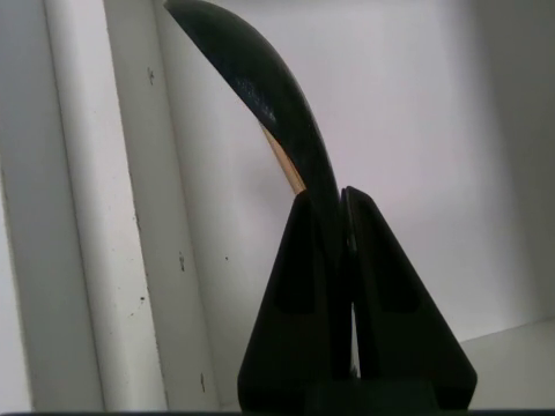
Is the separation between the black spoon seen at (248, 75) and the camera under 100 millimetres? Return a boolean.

True

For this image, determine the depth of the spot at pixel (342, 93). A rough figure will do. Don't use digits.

Two hundred sixty-four millimetres

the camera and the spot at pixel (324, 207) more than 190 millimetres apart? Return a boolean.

False

